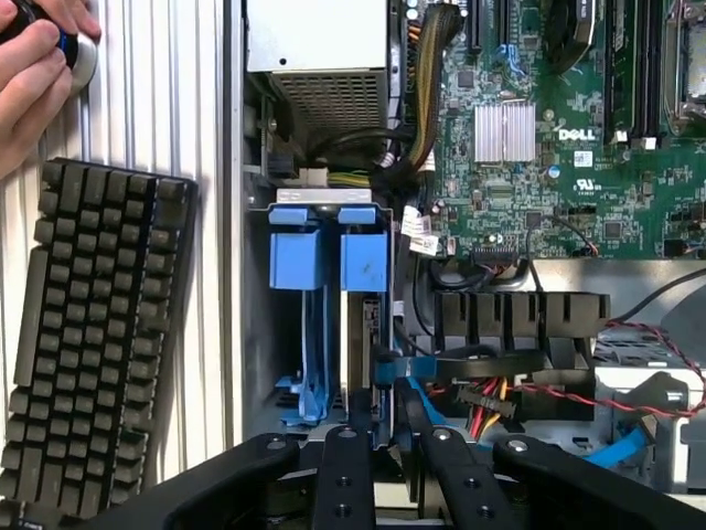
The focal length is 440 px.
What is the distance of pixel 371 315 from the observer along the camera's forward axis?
0.212m

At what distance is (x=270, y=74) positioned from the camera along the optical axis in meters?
0.198

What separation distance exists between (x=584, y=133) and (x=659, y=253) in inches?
4.22

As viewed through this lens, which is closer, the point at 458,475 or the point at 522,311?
the point at 458,475

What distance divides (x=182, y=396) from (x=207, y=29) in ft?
1.060

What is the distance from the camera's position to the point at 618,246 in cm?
32.7

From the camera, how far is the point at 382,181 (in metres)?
0.272

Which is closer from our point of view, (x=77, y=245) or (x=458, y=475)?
(x=458, y=475)

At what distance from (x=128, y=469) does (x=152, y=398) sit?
0.197 ft

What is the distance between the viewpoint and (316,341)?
244 mm

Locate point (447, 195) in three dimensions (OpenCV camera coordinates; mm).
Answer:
(73, -57, 336)

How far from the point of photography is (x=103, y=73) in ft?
1.241

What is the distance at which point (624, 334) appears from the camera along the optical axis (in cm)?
33.6

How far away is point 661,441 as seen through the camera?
0.659 feet

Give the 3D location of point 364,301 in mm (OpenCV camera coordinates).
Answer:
(6, 15, 210)

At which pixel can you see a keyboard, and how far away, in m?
[94,330], 0.351 m

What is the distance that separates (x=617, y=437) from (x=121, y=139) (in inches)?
17.12

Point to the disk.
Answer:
(367,342)

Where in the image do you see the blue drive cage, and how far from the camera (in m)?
[328, 254], 0.238 m

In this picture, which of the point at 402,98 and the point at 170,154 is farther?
the point at 170,154
